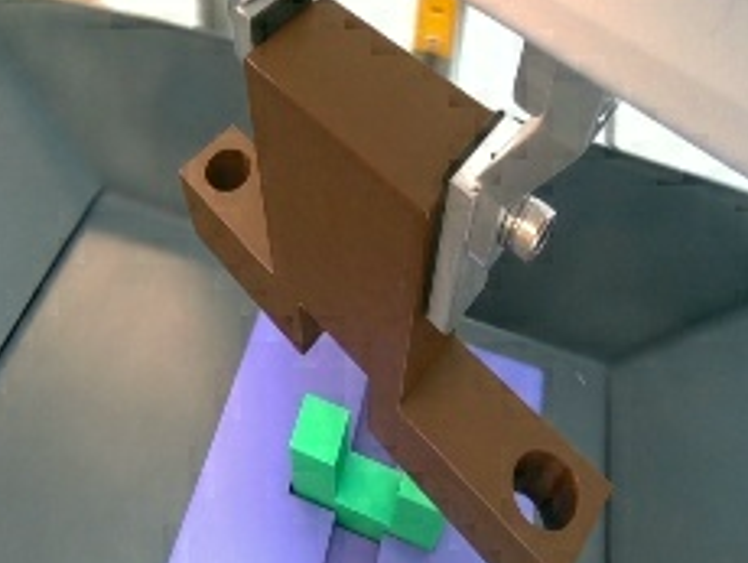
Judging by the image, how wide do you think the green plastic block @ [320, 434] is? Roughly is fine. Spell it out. three centimetres
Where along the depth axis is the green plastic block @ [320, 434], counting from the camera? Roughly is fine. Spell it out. thirty-two centimetres
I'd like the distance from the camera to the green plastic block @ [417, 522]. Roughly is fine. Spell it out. thirty-one centimetres
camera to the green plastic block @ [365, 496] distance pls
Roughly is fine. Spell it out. thirty-five centimetres
